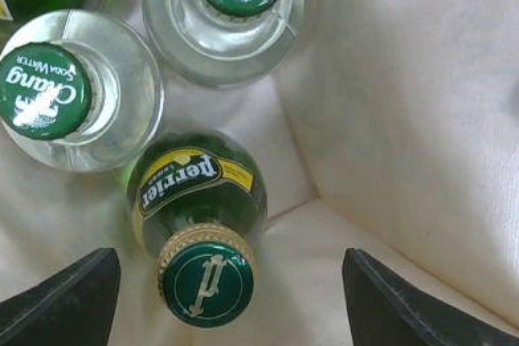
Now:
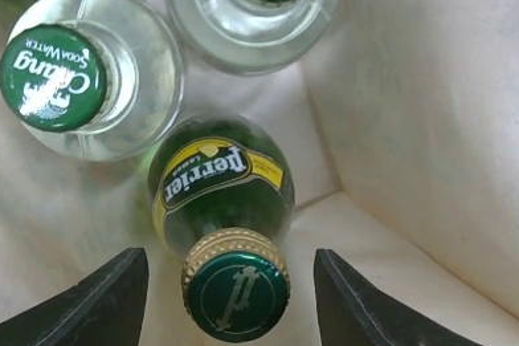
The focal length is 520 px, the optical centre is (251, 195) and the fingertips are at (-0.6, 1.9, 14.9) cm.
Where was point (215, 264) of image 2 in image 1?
[186, 255]
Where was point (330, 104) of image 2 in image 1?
[303, 116]
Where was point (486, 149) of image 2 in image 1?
[438, 148]
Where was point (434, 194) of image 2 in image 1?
[400, 194]
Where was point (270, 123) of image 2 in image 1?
[247, 137]
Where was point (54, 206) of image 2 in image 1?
[44, 218]
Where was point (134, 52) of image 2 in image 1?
[116, 68]
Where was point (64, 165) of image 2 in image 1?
[51, 181]
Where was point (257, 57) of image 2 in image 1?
[231, 70]
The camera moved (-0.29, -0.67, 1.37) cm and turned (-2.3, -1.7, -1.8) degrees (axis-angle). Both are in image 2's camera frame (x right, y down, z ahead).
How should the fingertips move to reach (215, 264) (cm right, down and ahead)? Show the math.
In image 1: (186, 255)
Lens distortion: small
With the camera's turn undone = (186, 255) rotated by (2.3, 1.7, 1.8) degrees = (200, 232)
Disparity in y = 232 − 264 = -32 px
Pixels from centre = 232 − 195 = 37 px
Depth = (focal length × move down − pixels from centre × move ahead) / disparity = (520 × (-0.67) − 37 × 1.37) / (-32) = (-348.4 − 50.69) / (-32) = -399.09 / (-32) = 12.5 cm
Right of the camera = (x − centre x) × depth / focal length = (215 − 251) × 12.5 / 520 = -0.9 cm
Down from the camera = (y − centre y) × depth / focal length = (264 − 195) × 12.5 / 520 = 1.7 cm
Offset = (right, down, depth) − fingertips = (-0.9, 1.7, 12.5) − (-0.6, 1.9, 14.9) = (-0.3, -0.2, -2.4) cm
If I closed now, would that point be between the fingertips? no
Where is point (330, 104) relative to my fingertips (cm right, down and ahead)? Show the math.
In image 1: (303, 116)
Lens distortion: small
With the camera's turn undone = (303, 116) rotated by (2.3, 1.7, 1.8) degrees = (322, 96)
Disparity in x = 322 − 330 = -8 px, too small to triangulate
Depth ≈ 28.4 cm
Right of the camera = (x − centre x) × depth / focal length = (330 − 251) × 28.4 / 520 = 4.3 cm
Down from the camera = (y − centre y) × depth / focal length = (104 − 195) × 28.4 / 520 = -5.0 cm
Offset = (right, down, depth) − fingertips = (4.3, -5.0, 28.4) − (-0.6, 1.9, 14.9) = (4.9, -6.9, 13.5) cm
If I closed now, would that point be between the fingertips? no
